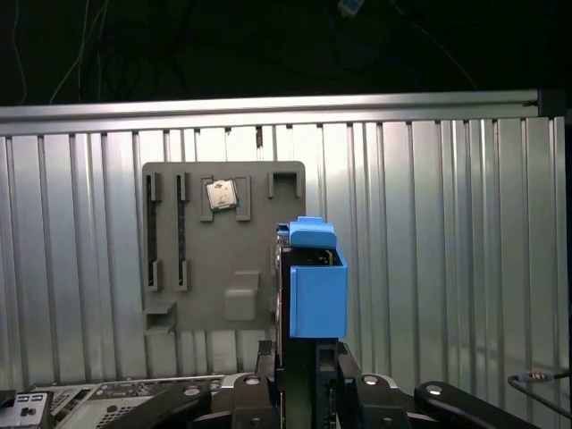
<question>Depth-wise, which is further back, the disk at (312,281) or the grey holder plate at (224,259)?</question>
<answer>the grey holder plate</answer>
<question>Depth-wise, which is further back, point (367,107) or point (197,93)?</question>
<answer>point (197,93)</answer>
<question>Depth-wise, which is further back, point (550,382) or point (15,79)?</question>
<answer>point (15,79)</answer>
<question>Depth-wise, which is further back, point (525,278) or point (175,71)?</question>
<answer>point (175,71)</answer>
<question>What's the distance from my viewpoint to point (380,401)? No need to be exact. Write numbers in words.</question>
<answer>ninety-eight millimetres</answer>
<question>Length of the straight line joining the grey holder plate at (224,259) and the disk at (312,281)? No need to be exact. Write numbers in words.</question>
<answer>three hundred forty-seven millimetres</answer>
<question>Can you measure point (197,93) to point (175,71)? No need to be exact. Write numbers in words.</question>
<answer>one hundred eight millimetres</answer>
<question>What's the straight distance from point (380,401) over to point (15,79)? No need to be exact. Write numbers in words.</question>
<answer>one thousand six hundred five millimetres</answer>
